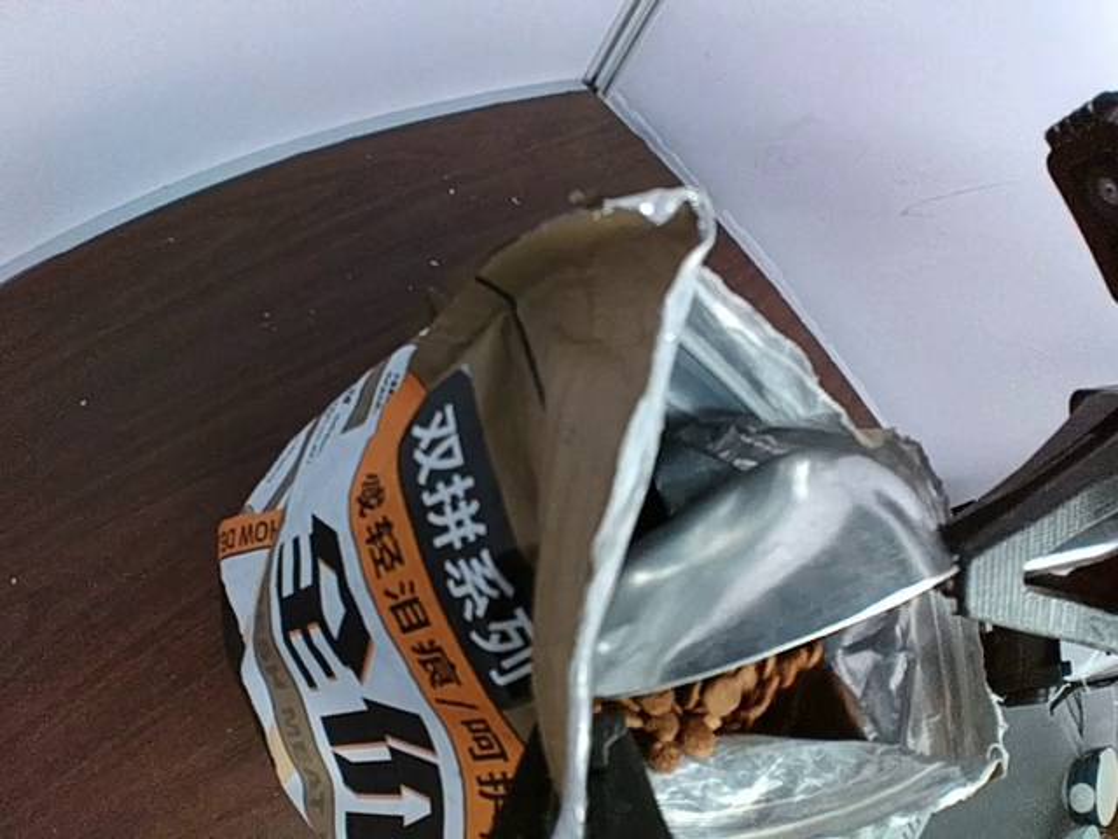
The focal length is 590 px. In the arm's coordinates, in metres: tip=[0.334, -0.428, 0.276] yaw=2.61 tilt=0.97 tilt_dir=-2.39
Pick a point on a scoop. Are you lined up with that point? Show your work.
Scoop: at (786, 556)
Going straight down, the gripper lands at: (407, 723)
Error right in the picture ≈ 0.028 m
Error up in the picture ≈ 0.030 m
Picture right, in the arm's axes = (cos(yaw), sin(yaw)) = (cos(2.61), sin(2.61)) = (-0.862, 0.507)
Picture up, in the arm's axes = (-sin(yaw), cos(yaw)) = (-0.507, -0.862)
Move = error right × picture right + error up × picture up = 0.028 × (-0.862, 0.507) + 0.030 × (-0.507, -0.862) = (-0.039, -0.012) m
Goal = tip + move = (0.334, -0.428) + (-0.039, -0.012) = (0.295, -0.440) m
Distance to move = √((-0.039)² + (-0.012)²) = 0.041 m
Lined up (within 0.02 m)? 0.041 ≥ 0.02, so no
